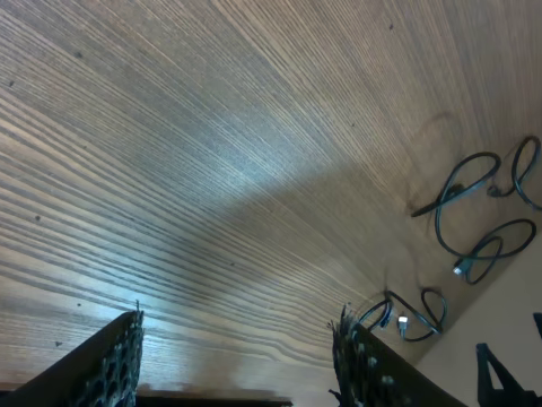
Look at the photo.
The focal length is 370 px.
For the surface at [342, 77] and the surface at [37, 270], whose distance to the camera is larger?
=> Looks like the surface at [342, 77].
The surface at [23, 263] and the surface at [352, 136]: which of them is farther from the lens?
=> That's the surface at [352, 136].
Next: depth of the surface at [460, 252] minus depth of the surface at [343, 131]. Measure in centimetres.
=> Just about 30.8 centimeters.
From the camera, how far is the surface at [262, 276]? Measure in centimetres.
=> Around 40.5 centimeters.
